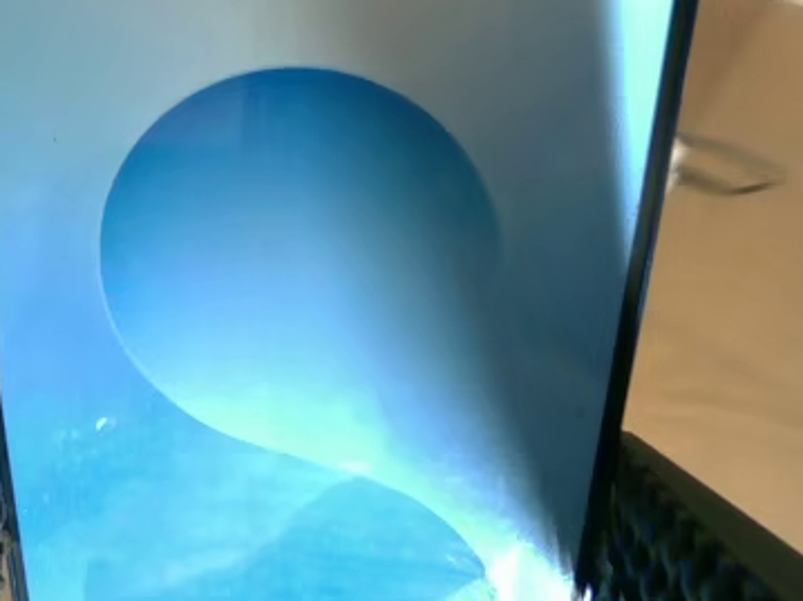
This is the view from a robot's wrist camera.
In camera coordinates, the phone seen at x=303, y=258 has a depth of 80 millimeters.
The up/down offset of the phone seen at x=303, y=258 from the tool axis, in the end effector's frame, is 33 millimeters up.
